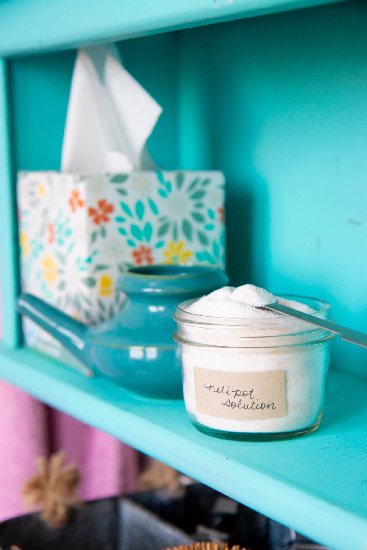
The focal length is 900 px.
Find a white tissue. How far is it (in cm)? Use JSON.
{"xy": [106, 116], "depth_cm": 70.3}
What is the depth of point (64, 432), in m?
0.822
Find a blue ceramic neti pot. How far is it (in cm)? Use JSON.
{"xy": [134, 328], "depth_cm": 57.7}
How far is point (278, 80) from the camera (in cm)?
67.2
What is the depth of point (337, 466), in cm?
47.8
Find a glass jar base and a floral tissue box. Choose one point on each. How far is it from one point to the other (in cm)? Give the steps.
Glass jar base: at (258, 434), depth ≈ 50.2 cm
Floral tissue box: at (109, 235), depth ≈ 64.9 cm
Gap in the image plane ≈ 15.0 cm
Depth gap = 64.9 - 50.2 = 14.7 cm
Straight-line distance = √(gap in the image plane² + depth gap²) = √(15.0² + 14.7²) = 21.0 cm
